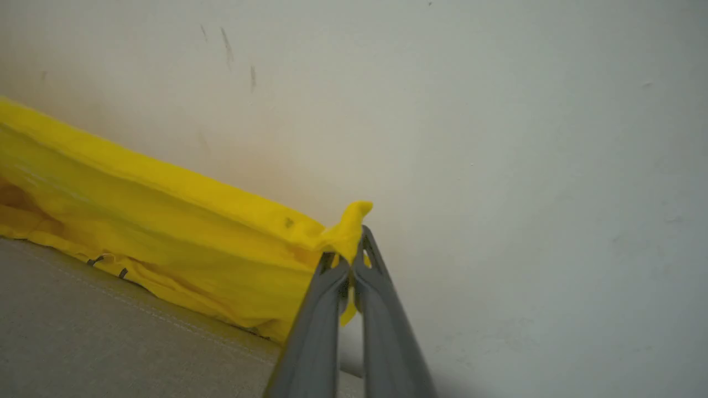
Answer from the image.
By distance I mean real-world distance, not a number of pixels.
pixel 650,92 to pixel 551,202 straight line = 6.9 centimeters
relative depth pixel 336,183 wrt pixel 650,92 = 7.1 centimeters
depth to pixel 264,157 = 18.9 centimeters
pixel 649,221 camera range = 15.2 centimeters
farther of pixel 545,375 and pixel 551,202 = pixel 545,375
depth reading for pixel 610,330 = 21.1 centimeters
